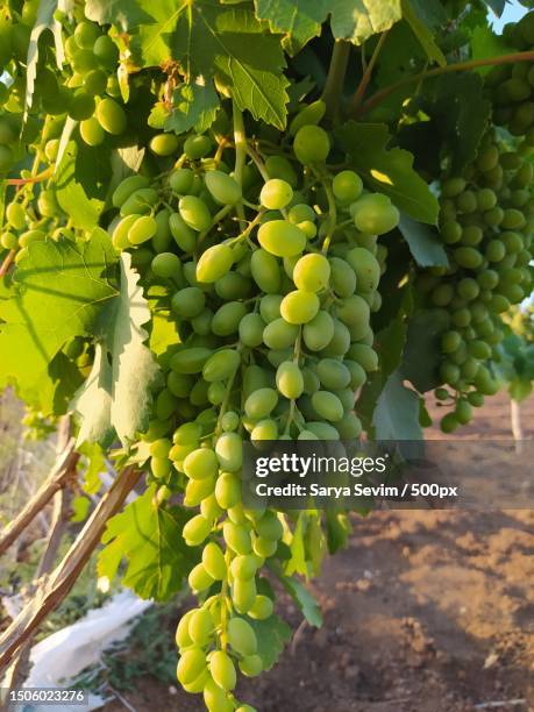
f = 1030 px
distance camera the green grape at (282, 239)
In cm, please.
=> 44.7 cm.
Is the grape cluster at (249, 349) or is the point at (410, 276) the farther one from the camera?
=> The point at (410, 276).
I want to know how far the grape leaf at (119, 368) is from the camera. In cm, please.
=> 47.1 cm.
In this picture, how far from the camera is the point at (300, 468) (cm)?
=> 44.1 cm.
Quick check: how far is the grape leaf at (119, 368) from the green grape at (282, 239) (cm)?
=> 9.6 cm.
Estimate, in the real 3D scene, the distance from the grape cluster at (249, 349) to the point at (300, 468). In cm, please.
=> 6.4 cm.
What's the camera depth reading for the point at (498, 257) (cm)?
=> 63.9 cm.
